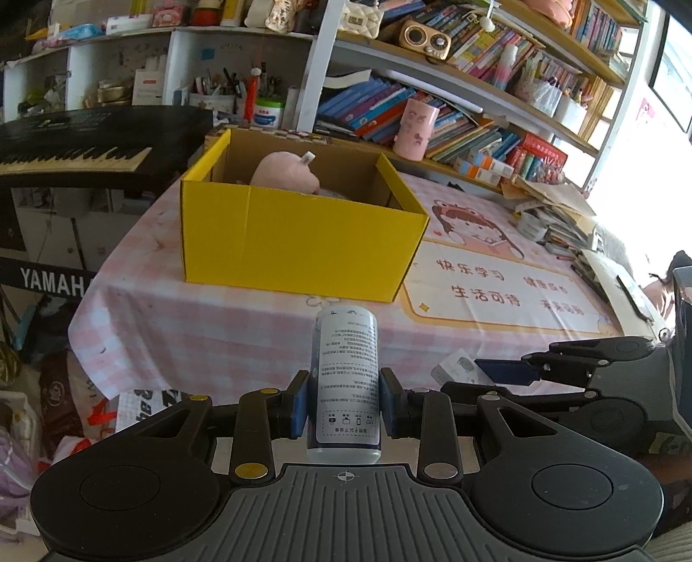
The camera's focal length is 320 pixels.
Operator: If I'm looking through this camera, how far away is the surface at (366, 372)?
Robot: 13 centimeters
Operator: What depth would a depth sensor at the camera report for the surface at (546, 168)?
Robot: 84 centimeters
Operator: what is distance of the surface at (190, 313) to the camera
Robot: 31 centimeters
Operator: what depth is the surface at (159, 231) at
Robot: 36 centimeters
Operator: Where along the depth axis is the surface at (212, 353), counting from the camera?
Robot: 35 centimeters
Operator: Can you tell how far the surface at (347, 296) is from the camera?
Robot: 36 centimeters
